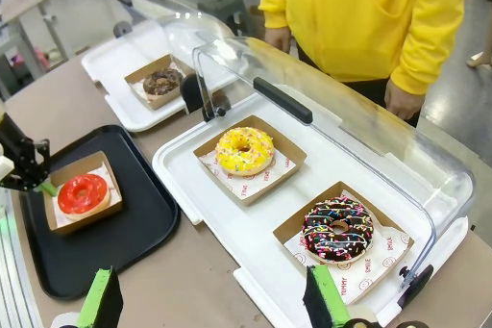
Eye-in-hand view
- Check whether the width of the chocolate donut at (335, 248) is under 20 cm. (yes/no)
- yes
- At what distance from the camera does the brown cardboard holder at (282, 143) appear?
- around 59.0 cm
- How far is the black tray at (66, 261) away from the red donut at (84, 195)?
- around 12.9 cm
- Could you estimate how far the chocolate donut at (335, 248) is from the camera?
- around 42.5 cm
